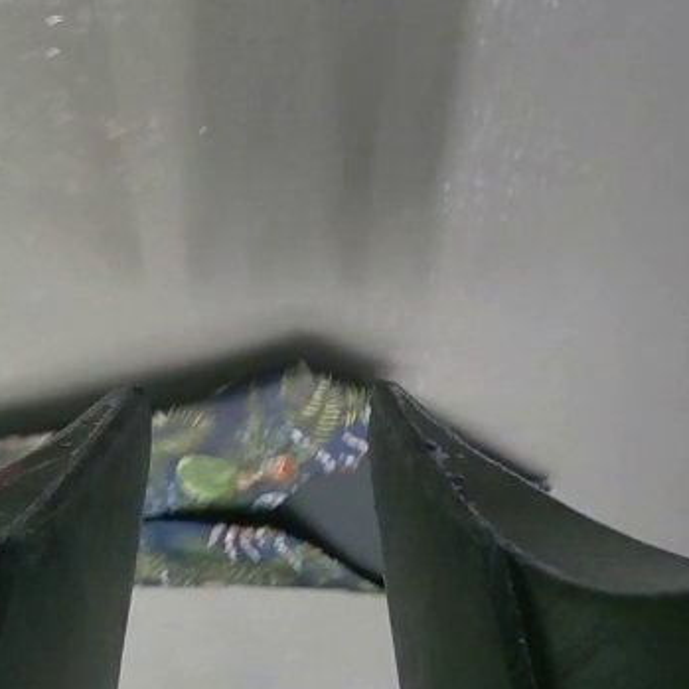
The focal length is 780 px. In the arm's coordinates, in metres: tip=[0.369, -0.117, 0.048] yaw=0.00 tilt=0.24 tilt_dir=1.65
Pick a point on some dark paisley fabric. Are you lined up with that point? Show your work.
Dark paisley fabric: at (235, 451)
Where the gripper would land: (263, 301)
Error right in the picture ≈ -0.007 m
Error up in the picture ≈ -0.050 m
Picture right, in the arm's axes = (cos(yaw), sin(yaw)) = (cos(0.00), sin(0.00)) = (1.000, 0.000)
Picture up, in the arm's axes = (-sin(yaw), cos(yaw)) = (0.000, 1.000)
Move = error right · picture right + error up · picture up = -0.007 · (1.000, 0.000) + (-0.050) · (0.000, 1.000) = (-0.007, -0.050) m
New position = tip + move = (0.369, -0.117) + (-0.007, -0.050) = (0.362, -0.167) m
Distance to move = √((-0.007)² + (-0.050)²) = 0.050 m
Lined up (within 0.02 m)? 0.050 ≥ 0.02, so no
